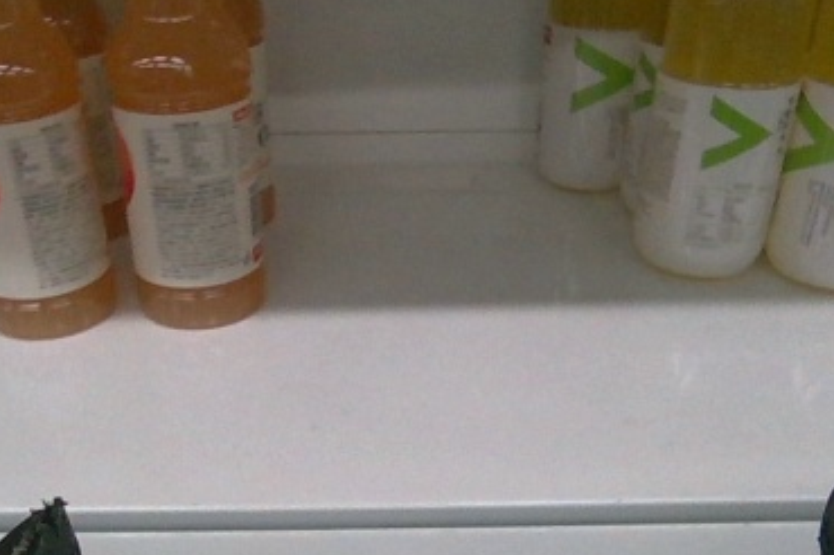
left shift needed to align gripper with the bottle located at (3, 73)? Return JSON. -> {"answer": true}
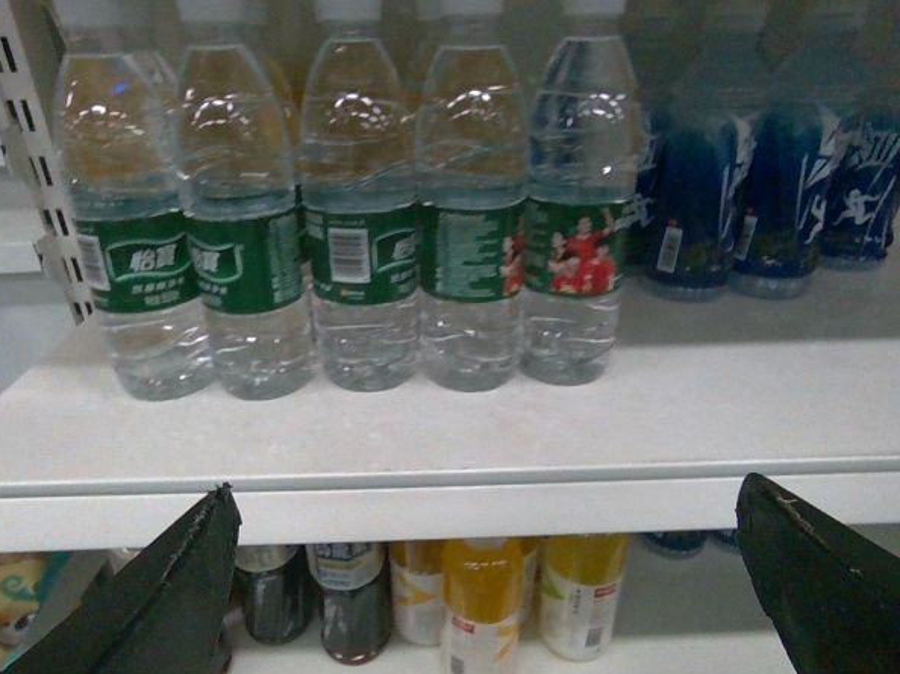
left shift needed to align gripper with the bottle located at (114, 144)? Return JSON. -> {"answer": true}
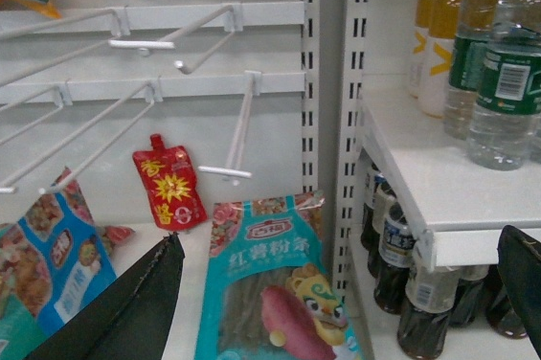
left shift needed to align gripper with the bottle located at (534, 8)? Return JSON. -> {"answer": false}
